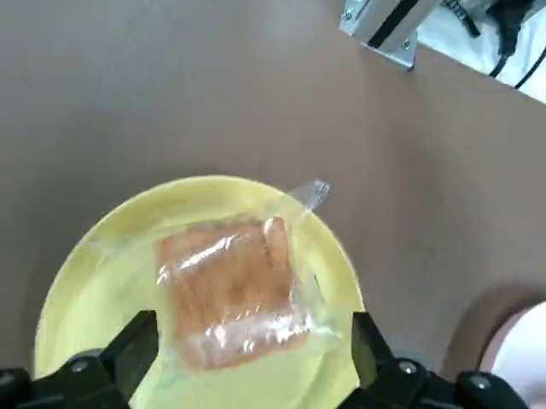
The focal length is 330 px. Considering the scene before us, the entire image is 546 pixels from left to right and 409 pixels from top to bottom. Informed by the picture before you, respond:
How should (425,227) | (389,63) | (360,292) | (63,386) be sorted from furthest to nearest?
(389,63) → (425,227) → (360,292) → (63,386)

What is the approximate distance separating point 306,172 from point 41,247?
6.96 inches

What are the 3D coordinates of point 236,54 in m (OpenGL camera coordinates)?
(-0.029, 0.118, -0.251)

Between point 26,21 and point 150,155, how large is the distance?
0.396 ft

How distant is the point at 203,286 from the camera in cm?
17.7

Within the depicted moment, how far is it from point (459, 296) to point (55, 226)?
0.29 m

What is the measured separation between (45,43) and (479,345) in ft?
1.24

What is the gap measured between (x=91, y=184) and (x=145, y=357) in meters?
0.13

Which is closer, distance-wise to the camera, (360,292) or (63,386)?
(63,386)

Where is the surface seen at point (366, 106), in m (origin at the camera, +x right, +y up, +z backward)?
(0.075, 0.084, -0.269)

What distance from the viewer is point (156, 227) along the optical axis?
0.667ft

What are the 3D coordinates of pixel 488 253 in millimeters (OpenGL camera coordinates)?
(176, -36, -270)

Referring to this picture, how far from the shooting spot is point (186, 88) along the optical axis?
0.24 meters

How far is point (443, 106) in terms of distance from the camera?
28.9 cm

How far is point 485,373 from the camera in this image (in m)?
0.09

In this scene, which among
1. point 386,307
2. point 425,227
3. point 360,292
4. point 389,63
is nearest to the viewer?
point 360,292

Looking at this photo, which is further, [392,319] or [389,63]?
[389,63]

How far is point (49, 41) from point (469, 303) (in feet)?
1.17

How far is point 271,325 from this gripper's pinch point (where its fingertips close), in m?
0.03

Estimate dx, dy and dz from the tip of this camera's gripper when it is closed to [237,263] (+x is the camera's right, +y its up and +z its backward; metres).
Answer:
(-0.012, 0.021, -0.025)

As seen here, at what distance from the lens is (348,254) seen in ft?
0.79

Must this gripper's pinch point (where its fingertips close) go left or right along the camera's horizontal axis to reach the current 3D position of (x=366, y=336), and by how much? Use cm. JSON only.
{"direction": "right", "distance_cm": 4.1}

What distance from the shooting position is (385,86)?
27.8cm

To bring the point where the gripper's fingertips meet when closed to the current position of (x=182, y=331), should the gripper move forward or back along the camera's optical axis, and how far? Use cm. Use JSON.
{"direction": "forward", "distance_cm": 2.1}

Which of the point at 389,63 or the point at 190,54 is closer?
the point at 190,54

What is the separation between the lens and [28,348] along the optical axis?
0.18m

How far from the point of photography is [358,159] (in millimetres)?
258
